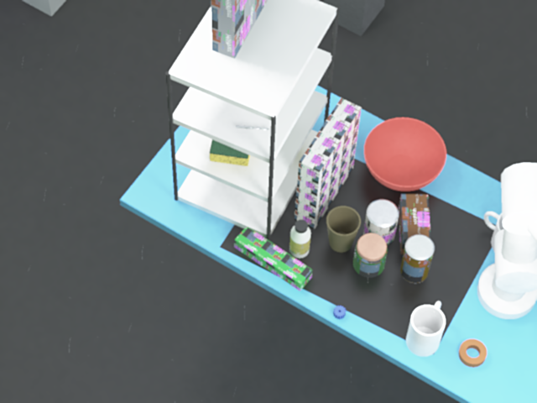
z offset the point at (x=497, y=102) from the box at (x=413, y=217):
1.26m
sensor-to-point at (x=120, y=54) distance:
4.69m
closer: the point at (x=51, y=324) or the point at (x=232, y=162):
The point at (x=232, y=162)
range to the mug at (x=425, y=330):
3.29m
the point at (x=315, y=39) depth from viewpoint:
3.07m
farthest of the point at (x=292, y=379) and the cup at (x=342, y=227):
The point at (x=292, y=379)
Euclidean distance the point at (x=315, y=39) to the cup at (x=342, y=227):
0.53m
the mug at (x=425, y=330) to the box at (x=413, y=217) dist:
0.27m
